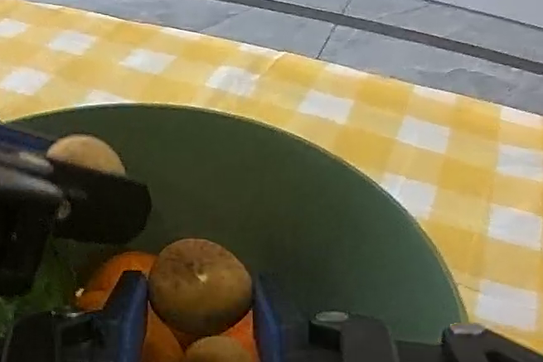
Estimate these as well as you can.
**To put the round brown fruit located at x=200, y=282 where the green bowl located at x=328, y=241 is, should it go right or left in the photo?**
right

**The green bowl located at x=328, y=241 is the goal; which way does the round brown fruit located at x=200, y=282 move relative to the camera: farther or closer?**
farther

**Is the round brown fruit located at x=200, y=282 too wide to be grasped by fingers that can open only to 5 cm?**
no

